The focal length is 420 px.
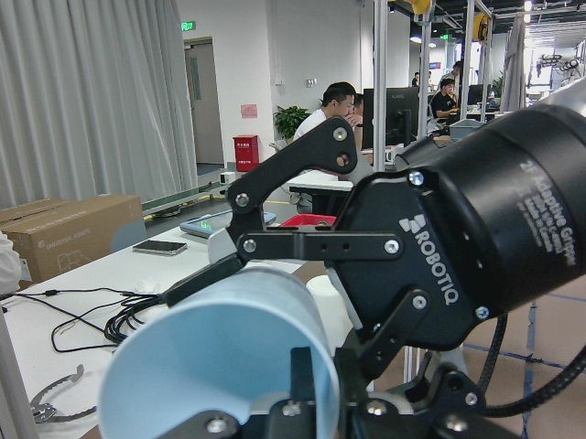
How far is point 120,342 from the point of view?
0.840 m

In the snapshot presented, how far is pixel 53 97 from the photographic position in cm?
337.8

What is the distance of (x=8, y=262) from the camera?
50.20 inches

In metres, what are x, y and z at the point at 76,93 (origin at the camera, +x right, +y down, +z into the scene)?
(-1.812, -1.058, 3.513)

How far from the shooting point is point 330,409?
0.467ft

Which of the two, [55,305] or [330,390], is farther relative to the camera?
[55,305]

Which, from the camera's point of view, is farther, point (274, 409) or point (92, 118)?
point (92, 118)

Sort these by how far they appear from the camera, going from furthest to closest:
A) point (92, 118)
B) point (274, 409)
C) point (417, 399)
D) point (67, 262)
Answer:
point (92, 118) > point (67, 262) > point (417, 399) > point (274, 409)

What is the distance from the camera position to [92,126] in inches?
144.74

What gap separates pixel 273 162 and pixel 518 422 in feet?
1.688

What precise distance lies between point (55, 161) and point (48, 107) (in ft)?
1.386

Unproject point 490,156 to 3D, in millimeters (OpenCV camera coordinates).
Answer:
(74, -24, 160)

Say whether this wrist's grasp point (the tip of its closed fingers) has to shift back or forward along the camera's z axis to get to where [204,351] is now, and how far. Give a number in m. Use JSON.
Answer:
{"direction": "forward", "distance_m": 0.024}

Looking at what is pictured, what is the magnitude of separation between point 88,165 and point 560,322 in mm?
3774

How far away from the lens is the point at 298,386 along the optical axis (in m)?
0.128

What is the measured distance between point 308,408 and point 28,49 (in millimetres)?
3901

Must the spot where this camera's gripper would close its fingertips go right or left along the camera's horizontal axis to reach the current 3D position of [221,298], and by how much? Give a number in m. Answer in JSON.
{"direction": "left", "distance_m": 0.037}

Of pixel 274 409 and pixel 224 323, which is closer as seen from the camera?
pixel 274 409

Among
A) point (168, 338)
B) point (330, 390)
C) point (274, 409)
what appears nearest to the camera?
point (274, 409)

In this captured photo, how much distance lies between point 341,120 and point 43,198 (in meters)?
3.787

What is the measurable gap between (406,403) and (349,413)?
6.9 centimetres

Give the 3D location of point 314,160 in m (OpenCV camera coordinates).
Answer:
(0.008, -0.025, 0.174)

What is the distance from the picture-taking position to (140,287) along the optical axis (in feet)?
3.574

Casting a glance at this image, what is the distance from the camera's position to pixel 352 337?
0.620 ft

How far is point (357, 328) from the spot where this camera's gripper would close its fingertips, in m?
0.027

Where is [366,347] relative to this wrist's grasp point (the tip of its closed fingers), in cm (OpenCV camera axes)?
(1.7, -0.6, 1.2)

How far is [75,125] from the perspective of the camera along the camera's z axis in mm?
3531
